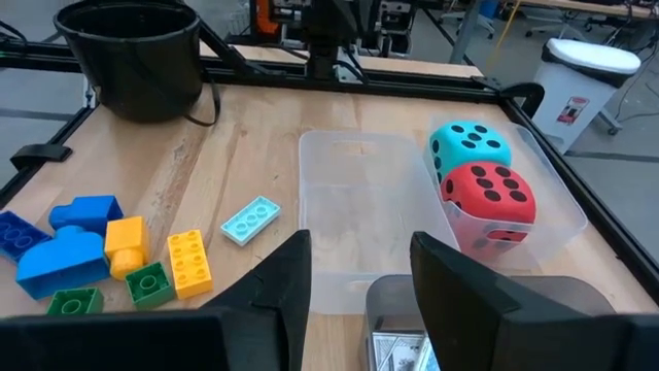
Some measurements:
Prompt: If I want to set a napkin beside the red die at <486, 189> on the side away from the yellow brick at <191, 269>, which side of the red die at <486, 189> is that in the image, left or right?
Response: Right

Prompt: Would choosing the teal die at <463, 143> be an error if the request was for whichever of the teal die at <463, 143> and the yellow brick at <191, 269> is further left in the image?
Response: Yes

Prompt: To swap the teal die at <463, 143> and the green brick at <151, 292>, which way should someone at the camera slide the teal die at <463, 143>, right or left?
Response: Left

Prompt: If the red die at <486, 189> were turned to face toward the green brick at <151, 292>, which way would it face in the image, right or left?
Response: Left

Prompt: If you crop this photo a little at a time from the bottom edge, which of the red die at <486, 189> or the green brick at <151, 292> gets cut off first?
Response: The green brick

